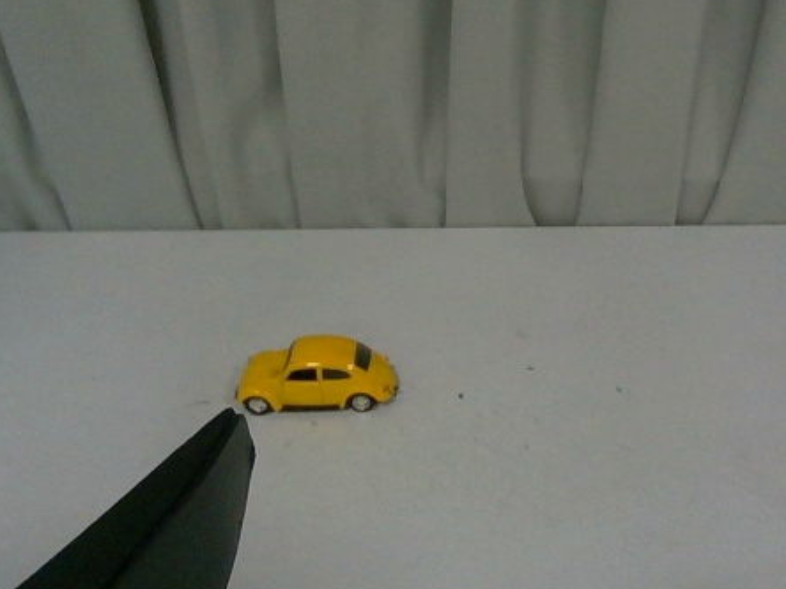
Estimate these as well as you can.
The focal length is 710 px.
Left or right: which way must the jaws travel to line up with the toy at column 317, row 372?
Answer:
Left.
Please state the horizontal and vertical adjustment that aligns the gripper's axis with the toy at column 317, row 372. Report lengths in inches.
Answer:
Left by 3.5 inches, then down by 8.2 inches.
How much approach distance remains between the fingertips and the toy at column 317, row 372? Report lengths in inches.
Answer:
10.4 inches.
